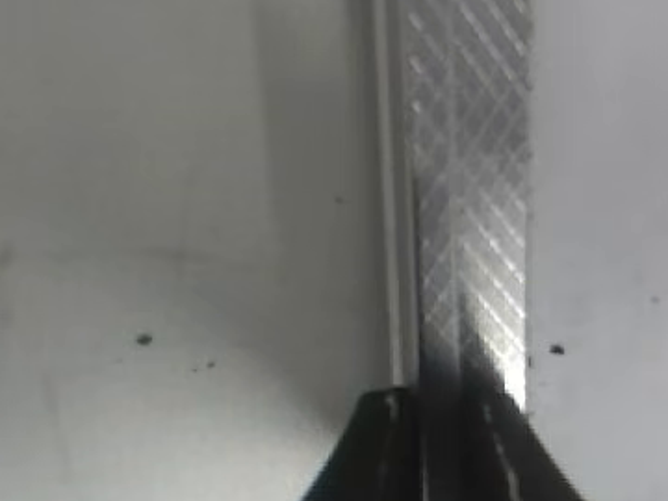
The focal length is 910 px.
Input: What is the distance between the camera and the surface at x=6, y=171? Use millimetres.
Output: About 108 mm from the camera.
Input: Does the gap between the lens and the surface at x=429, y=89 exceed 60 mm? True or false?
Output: true
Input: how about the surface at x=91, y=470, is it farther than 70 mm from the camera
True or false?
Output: true
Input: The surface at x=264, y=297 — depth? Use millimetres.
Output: The surface at x=264, y=297 sits about 117 mm away.
